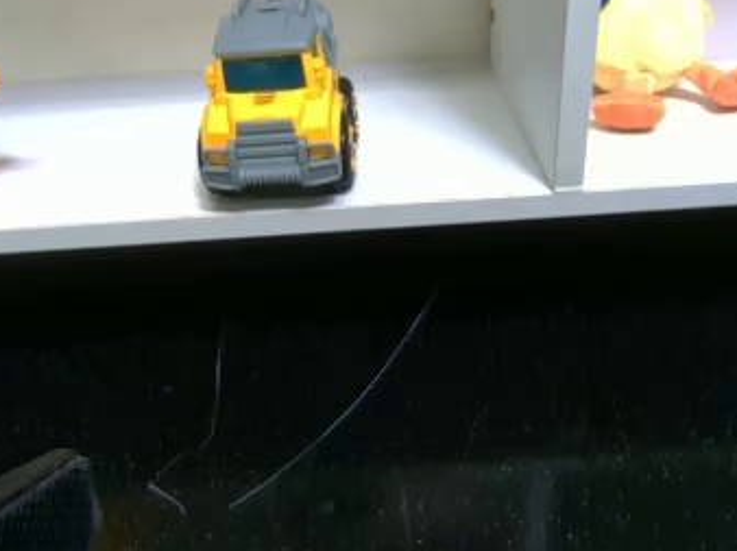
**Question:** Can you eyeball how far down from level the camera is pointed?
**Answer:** ~34°

